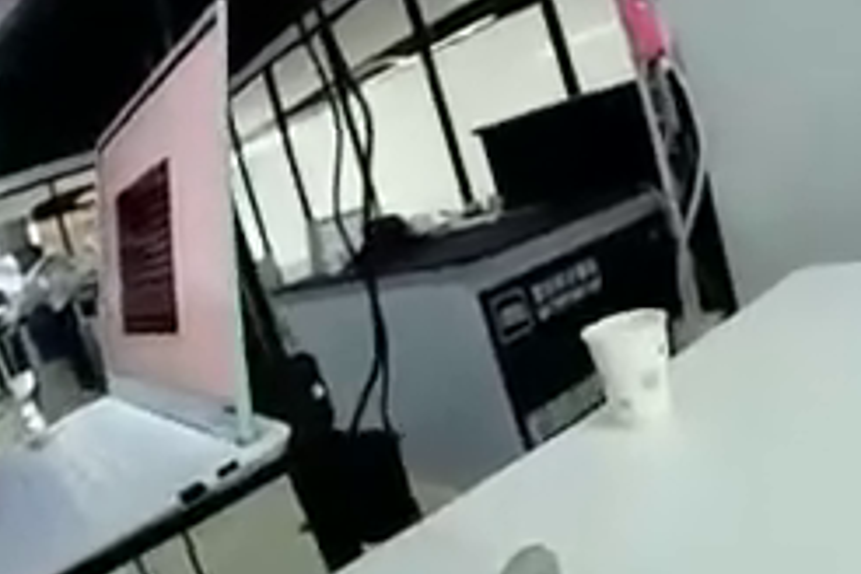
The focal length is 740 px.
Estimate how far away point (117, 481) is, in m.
0.394
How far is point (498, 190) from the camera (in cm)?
374.5
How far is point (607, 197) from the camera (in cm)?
267.8
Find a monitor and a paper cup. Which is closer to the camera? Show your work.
Monitor: pixel (169, 320), depth ≈ 46.4 cm
Paper cup: pixel (628, 348), depth ≈ 59.1 cm
Comparison: 46.4 < 59.1
Closer: monitor
